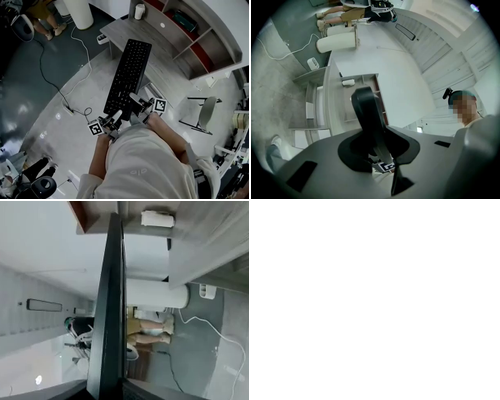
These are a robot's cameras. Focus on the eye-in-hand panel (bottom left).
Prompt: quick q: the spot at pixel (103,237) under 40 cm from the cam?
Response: no

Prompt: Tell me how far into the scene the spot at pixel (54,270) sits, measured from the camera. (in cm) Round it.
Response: Depth: 142 cm.

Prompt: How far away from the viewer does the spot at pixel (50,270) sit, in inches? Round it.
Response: Roughly 56 in.

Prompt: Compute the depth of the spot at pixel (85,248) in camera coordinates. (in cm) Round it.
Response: The spot at pixel (85,248) sits about 95 cm away.

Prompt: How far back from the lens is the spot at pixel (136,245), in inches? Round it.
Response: Roughly 35 in.

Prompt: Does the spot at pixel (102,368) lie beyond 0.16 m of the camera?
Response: no

